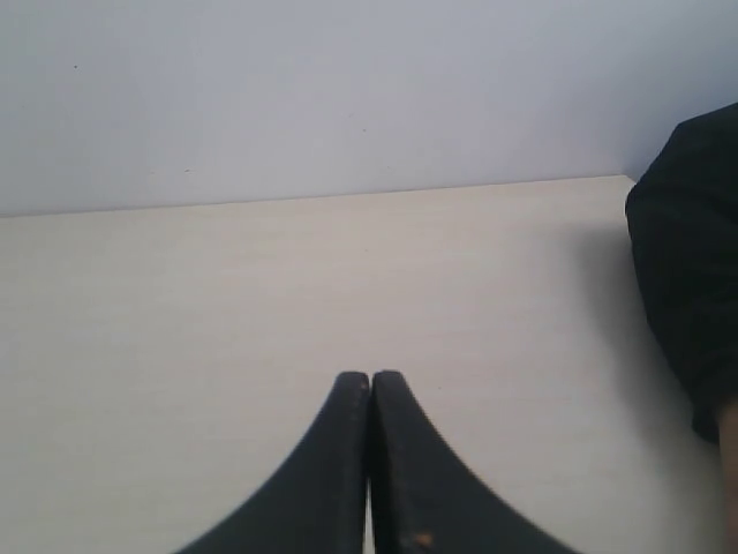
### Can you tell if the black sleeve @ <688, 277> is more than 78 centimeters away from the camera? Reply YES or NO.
NO

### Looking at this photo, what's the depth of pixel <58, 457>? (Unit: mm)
360 millimeters

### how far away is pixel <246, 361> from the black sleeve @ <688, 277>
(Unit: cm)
32.3 centimeters

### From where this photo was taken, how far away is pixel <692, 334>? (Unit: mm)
370 millimeters

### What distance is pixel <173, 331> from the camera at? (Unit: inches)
18.6 inches

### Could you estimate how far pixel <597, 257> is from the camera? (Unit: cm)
56.9 centimeters

